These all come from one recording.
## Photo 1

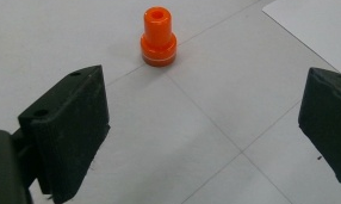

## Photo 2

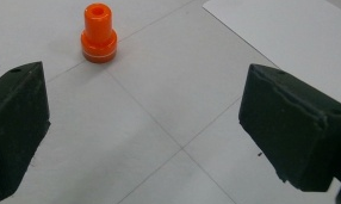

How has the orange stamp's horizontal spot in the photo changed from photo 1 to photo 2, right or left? left
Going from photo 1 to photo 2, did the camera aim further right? yes
